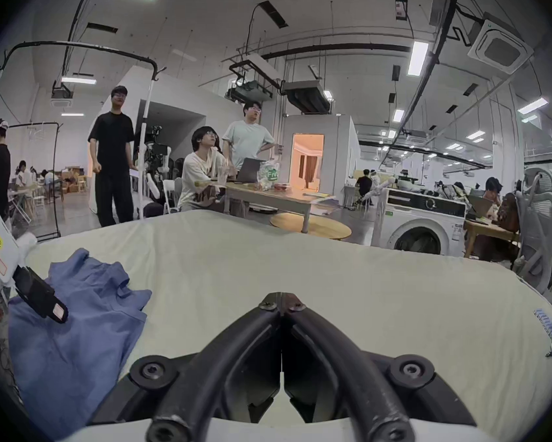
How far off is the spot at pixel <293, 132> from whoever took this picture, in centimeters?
Around 598.5 centimeters.
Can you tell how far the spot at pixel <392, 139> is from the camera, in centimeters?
It's roughly 617.0 centimeters from the lens.
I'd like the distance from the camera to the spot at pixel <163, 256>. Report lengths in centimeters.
I'd say 50.4 centimeters.
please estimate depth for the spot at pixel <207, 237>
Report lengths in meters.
Its depth is about 0.723 meters.
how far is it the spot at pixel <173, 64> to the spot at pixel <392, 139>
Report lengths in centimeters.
I'd say 830.5 centimeters.
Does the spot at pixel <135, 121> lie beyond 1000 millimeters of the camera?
Yes.
